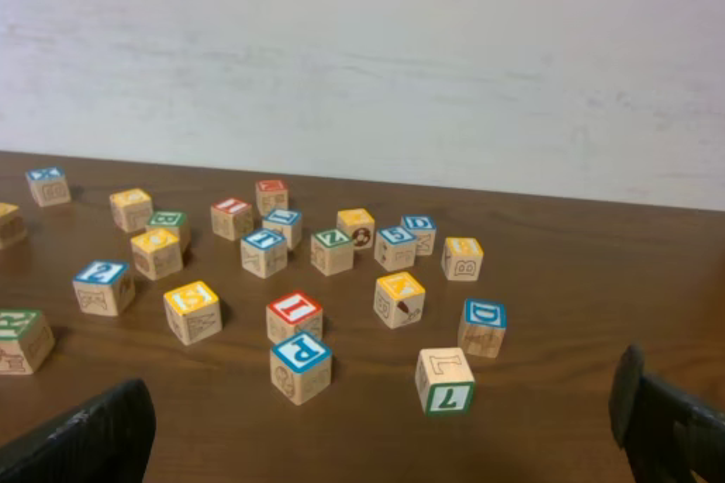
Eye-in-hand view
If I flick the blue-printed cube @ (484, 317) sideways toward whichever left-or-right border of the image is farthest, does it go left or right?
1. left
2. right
1
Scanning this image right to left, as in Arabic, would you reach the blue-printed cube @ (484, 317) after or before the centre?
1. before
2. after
1
